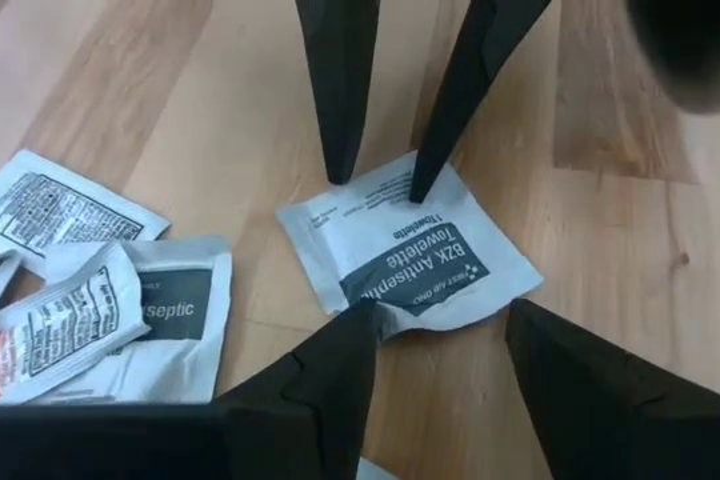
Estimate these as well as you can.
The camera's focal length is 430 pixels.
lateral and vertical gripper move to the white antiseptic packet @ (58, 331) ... Left 10 cm; down 1 cm.
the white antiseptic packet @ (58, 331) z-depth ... 11 cm.
